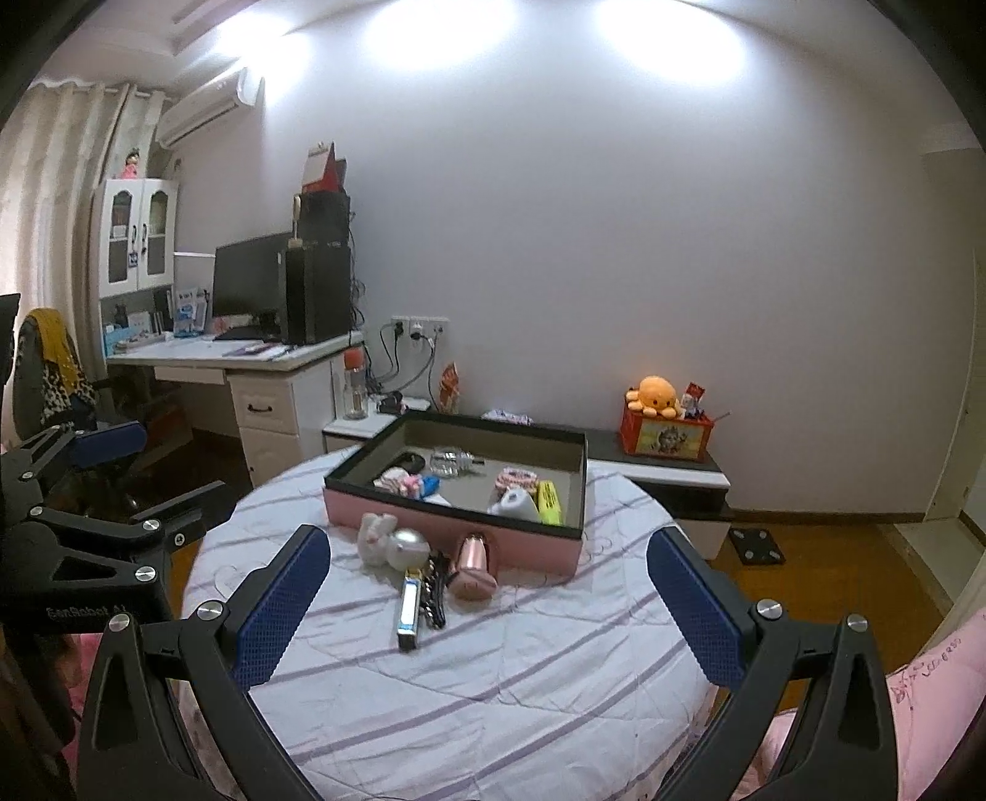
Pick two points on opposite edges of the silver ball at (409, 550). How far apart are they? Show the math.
Actual size ≈ 4.2 cm
Edge pixels: (384, 550), (430, 550)
Apparent size = 430 - 384 = 46 px
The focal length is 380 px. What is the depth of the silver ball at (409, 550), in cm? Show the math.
Depth = focal length · actual size / apparent size = 380 · 4.2 / 46 = 34.7 cm
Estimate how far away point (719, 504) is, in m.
1.127
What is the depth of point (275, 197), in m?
1.357
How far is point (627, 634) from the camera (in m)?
0.268
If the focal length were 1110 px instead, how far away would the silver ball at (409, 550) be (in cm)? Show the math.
Depth = focal length · actual size / apparent size = 1110 · 4.2 / 46 = 101.3 cm
